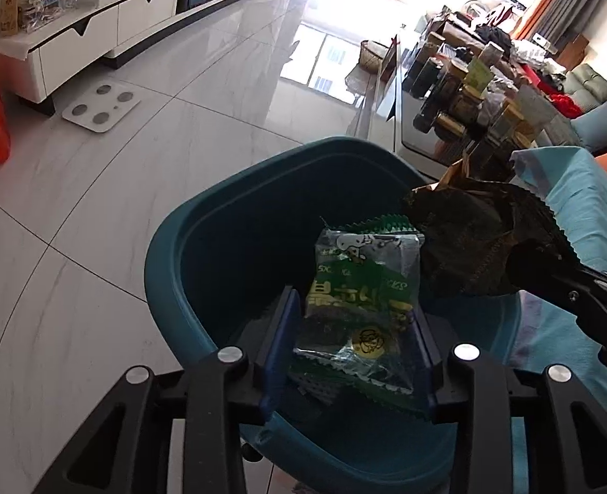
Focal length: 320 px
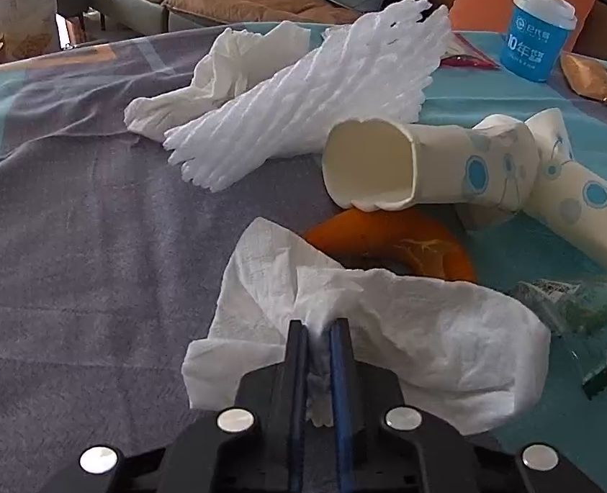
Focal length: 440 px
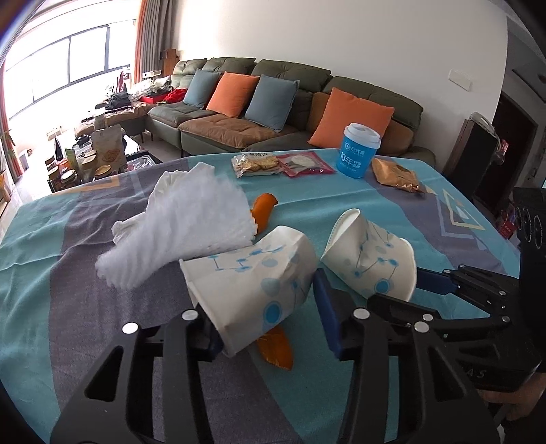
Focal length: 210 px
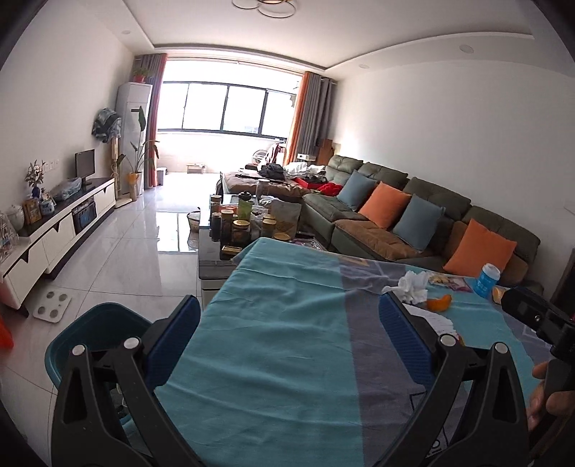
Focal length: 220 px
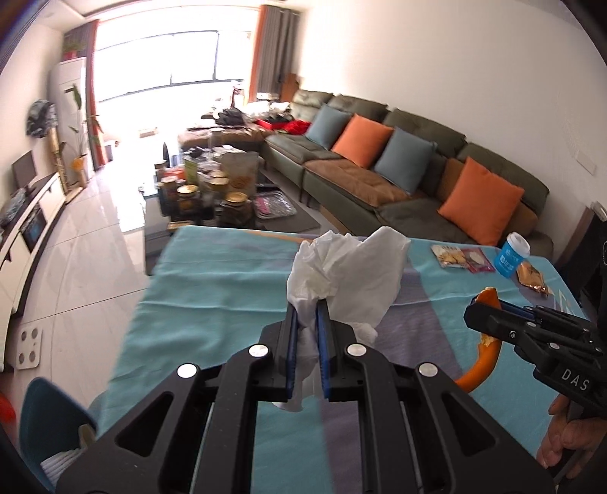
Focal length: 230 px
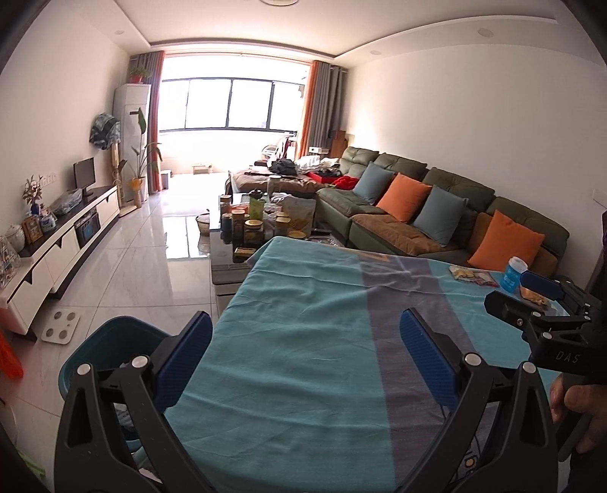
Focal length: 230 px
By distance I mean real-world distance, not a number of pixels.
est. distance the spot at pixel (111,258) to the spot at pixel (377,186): 267.5 centimetres.
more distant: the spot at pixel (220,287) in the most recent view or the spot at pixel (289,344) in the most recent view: The spot at pixel (220,287) in the most recent view.
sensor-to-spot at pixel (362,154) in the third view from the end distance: 292.7 centimetres.
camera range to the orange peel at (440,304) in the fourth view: 33.5 centimetres.
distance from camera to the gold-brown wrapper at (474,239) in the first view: 11.8 centimetres.
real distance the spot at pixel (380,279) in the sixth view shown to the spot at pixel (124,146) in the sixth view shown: 346.3 centimetres.
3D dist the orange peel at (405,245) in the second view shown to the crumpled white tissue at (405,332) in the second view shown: 3.7 centimetres.
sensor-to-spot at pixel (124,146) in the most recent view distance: 222.1 centimetres.
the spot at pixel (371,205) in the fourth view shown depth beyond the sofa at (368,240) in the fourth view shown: 50.0 centimetres.
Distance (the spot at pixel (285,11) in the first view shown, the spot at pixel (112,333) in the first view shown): 260.7 centimetres.
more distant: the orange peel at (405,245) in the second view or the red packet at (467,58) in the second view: The red packet.
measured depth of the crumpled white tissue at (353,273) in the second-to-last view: 12.5 centimetres.
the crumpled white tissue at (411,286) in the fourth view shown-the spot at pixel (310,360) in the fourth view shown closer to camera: The spot at pixel (310,360) in the fourth view shown.
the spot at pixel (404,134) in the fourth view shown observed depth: 217.1 centimetres.
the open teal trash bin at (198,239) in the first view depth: 16.6 centimetres.
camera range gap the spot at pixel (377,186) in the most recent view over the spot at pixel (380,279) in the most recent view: 188.1 centimetres.
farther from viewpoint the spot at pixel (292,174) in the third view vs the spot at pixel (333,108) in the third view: The spot at pixel (333,108) in the third view.
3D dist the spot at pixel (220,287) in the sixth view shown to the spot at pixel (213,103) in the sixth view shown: 463.1 centimetres.
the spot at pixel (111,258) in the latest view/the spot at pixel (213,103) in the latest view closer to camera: The spot at pixel (111,258) in the latest view.
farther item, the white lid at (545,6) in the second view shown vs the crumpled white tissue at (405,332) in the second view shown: The white lid.
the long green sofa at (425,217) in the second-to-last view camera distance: 124.6 centimetres.
